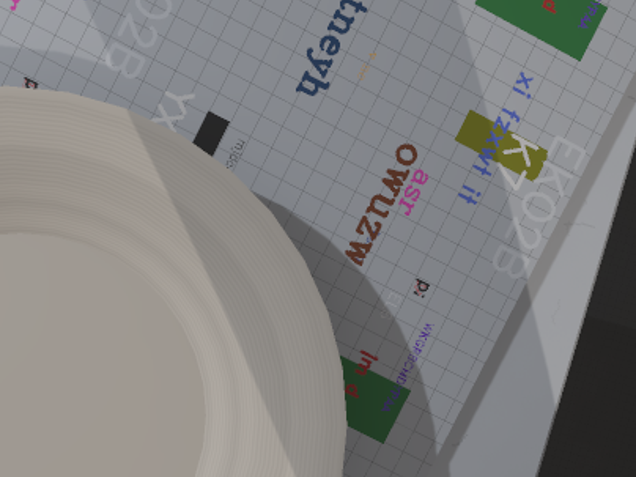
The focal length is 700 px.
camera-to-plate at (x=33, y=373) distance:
237 mm
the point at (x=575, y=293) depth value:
272 mm
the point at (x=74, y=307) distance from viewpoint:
238 mm
